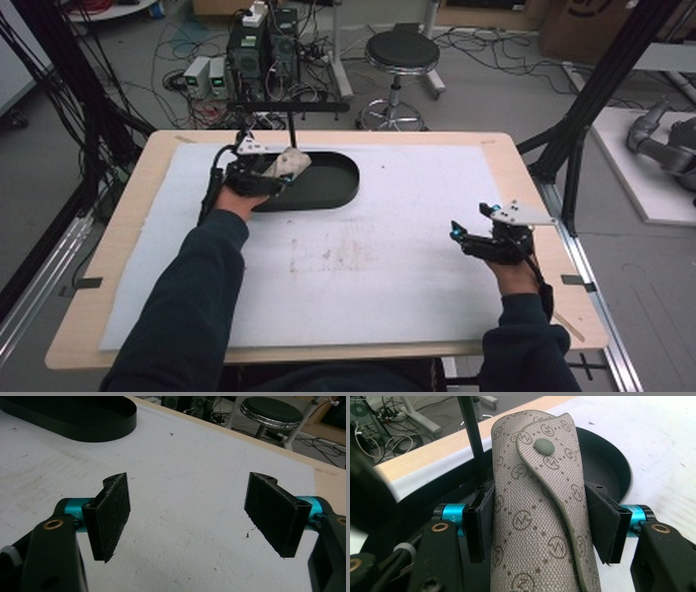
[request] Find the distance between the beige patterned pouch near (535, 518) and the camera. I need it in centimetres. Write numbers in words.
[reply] eight centimetres
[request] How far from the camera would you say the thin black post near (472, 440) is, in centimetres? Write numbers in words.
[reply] eighteen centimetres
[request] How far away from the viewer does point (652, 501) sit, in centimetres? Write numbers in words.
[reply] twenty-one centimetres
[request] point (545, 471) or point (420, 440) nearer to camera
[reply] point (545, 471)
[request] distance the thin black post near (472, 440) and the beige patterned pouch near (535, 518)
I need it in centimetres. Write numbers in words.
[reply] thirteen centimetres
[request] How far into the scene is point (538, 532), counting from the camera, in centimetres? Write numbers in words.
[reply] eight centimetres
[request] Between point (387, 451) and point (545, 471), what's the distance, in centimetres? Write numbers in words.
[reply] one hundred forty-nine centimetres
